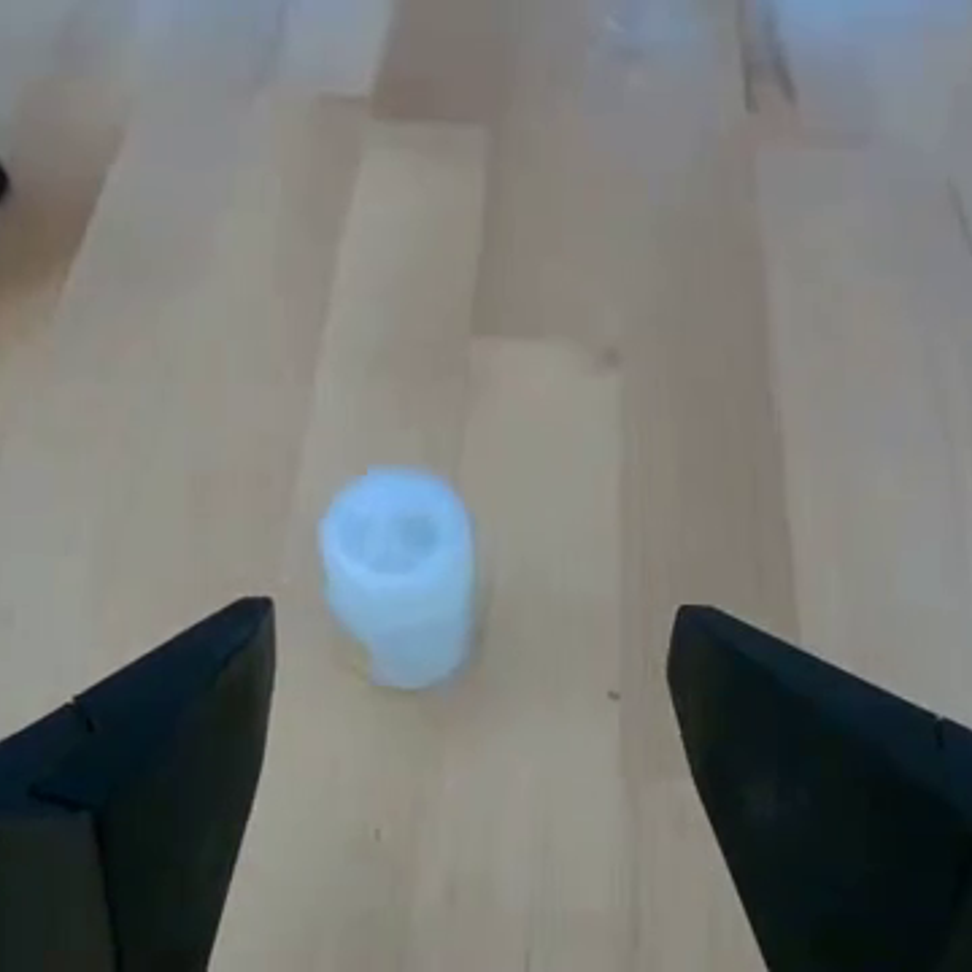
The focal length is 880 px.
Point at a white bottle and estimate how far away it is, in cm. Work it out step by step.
Position in the image: (398, 525)
Endpoints: (328, 577), (473, 577)
Size in pixels = 473 − 328 = 145 px
Physical size ≈ 3.1 cm
Depth = focal length × physical size ÷ size in pixels = 880 × 3.1 ÷ 145 = 18.8 cm
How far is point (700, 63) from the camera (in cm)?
33.8
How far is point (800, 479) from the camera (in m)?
0.25
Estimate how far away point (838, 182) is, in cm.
30.5
